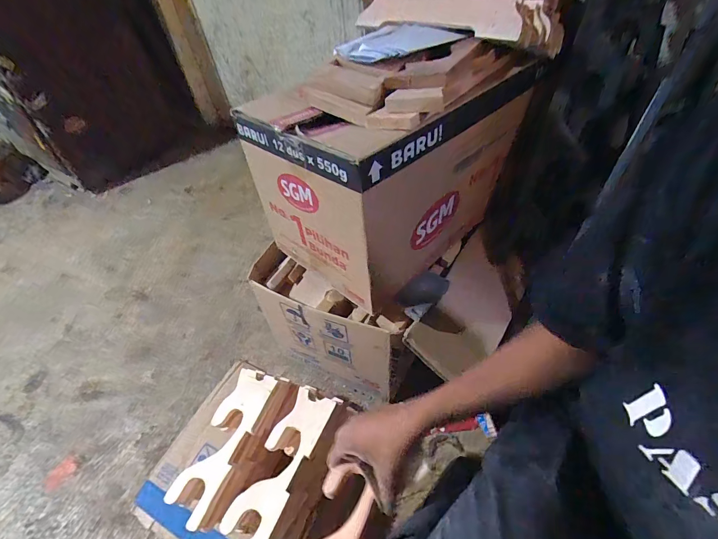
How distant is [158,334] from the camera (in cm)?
89.3

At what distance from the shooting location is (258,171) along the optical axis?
524 mm

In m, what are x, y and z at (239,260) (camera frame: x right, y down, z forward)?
(-0.342, -0.025, 1.034)

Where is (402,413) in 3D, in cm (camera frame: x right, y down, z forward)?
(5.0, 16.6, 41.5)

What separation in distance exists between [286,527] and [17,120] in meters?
1.432

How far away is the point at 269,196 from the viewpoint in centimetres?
54.5

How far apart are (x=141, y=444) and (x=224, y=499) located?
304 millimetres

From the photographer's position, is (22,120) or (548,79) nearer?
(548,79)

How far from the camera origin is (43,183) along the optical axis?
1.431 m

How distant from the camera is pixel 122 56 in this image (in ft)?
4.289

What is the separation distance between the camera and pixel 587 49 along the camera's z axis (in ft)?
1.618

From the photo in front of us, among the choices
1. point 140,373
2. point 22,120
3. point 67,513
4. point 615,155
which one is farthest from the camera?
point 22,120

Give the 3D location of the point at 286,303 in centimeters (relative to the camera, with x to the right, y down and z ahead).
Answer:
(-12.2, 5.7, 60.6)

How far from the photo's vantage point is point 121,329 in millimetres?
915

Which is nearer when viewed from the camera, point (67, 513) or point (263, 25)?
point (67, 513)

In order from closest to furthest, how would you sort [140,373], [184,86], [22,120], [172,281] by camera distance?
[140,373] → [172,281] → [22,120] → [184,86]

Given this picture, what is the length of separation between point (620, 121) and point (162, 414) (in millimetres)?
981

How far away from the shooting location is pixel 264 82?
4.102ft

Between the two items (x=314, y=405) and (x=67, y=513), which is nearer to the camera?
(x=314, y=405)

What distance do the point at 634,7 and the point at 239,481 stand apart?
871mm

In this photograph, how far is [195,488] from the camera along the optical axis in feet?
1.767

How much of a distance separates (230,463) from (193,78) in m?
1.334

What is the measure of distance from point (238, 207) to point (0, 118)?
86.8cm
